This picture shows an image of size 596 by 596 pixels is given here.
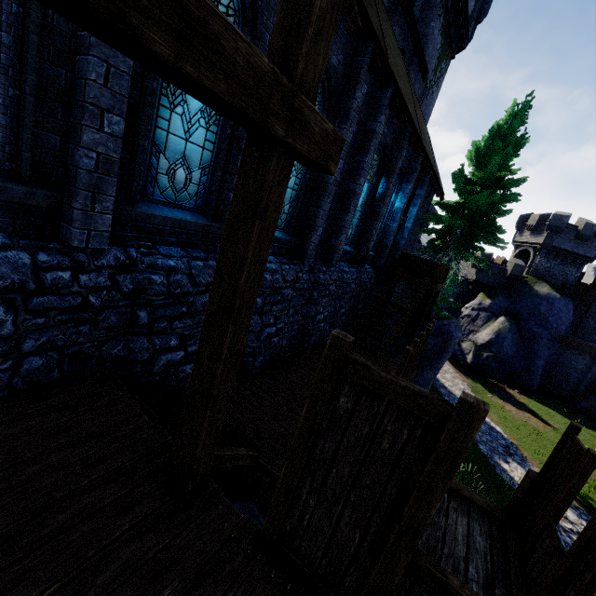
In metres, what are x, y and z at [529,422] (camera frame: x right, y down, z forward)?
(17.44, 9.37, 22.45)

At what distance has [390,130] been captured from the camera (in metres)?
11.4

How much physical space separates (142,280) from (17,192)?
1.78m

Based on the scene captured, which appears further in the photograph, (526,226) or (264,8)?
(526,226)

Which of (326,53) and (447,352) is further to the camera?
(447,352)

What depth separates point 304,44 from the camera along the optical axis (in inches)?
78.6

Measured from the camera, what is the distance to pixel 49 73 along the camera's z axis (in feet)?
11.1

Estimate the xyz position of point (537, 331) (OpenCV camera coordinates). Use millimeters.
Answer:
(24216, 3433, 30094)

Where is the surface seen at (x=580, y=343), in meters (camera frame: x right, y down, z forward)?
(27.40, 4.38, 28.89)

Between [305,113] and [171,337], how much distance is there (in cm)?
444

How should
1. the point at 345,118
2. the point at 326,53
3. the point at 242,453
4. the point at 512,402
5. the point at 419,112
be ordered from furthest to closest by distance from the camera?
the point at 512,402, the point at 419,112, the point at 345,118, the point at 242,453, the point at 326,53

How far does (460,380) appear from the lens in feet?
83.3

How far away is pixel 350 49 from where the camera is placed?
7586 millimetres

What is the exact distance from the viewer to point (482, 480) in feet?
46.6

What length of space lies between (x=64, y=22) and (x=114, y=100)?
0.82 metres

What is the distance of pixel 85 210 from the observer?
379 cm

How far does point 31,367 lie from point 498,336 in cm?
3564

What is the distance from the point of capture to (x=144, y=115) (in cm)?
422

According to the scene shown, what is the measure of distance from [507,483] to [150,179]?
773 inches

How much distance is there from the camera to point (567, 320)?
30.2 metres

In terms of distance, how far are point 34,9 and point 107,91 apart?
82 centimetres

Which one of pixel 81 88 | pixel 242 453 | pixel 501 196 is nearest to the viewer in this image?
pixel 81 88

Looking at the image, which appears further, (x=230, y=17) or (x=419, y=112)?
(x=419, y=112)
